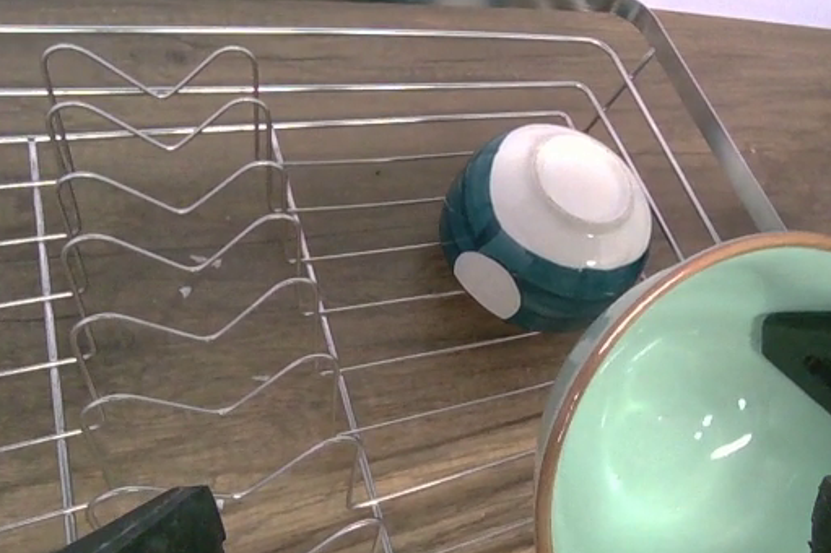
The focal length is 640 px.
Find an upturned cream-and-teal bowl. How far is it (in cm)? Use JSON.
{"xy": [547, 228], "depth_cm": 30.3}
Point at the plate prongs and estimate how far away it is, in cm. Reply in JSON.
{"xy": [179, 212], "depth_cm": 33.0}
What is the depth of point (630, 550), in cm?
18.3
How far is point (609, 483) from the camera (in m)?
0.191
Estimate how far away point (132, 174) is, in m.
0.334
